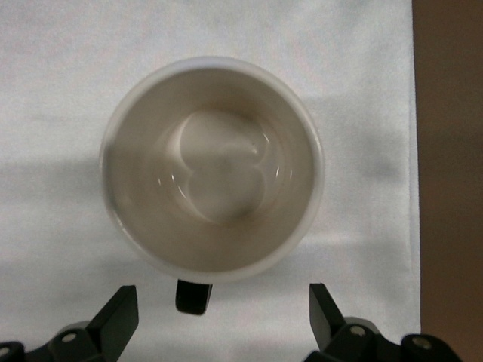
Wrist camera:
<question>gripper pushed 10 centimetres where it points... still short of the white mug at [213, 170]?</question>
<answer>Nope.</answer>
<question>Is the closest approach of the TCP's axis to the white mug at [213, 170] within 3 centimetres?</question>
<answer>Nope.</answer>
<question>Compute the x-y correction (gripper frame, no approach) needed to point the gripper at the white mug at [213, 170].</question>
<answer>Left: 1.0 centimetres, then up: 6.3 centimetres.</answer>
